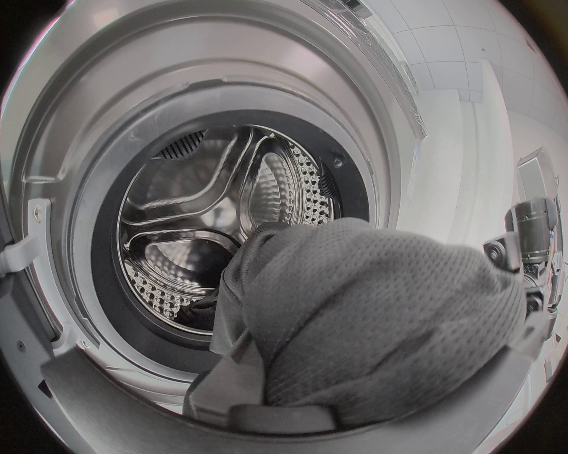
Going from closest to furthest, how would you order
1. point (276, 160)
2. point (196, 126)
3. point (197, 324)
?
1. point (196, 126)
2. point (197, 324)
3. point (276, 160)

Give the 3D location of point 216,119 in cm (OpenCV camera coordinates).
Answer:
(-3.9, -6.2, 7.3)

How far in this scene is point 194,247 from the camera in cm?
34.7

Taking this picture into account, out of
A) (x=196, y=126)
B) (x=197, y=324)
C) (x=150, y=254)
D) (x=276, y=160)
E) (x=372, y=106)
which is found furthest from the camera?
(x=276, y=160)

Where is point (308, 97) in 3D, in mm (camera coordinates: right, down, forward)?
(17, -92, 89)

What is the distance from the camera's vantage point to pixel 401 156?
0.181 metres

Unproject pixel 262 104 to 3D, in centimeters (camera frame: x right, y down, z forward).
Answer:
(-1.2, -7.2, 7.5)

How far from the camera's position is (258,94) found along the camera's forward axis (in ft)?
0.235

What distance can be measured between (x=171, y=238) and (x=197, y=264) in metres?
0.094

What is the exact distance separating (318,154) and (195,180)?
0.281 m

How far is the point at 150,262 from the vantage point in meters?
0.292

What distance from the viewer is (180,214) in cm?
30.7

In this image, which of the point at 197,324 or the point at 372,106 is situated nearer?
the point at 372,106

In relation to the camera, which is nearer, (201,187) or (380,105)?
(380,105)

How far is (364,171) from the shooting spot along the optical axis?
0.142m

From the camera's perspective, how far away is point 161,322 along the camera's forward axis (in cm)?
14.0

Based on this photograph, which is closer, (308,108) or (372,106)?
(308,108)

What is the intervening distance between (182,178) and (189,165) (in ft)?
0.104

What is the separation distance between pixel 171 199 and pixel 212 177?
0.344ft

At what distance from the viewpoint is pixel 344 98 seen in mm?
108

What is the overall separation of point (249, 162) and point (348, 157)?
0.943 ft

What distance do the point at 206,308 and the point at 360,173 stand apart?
34.9 cm

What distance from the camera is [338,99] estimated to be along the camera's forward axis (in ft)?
0.350
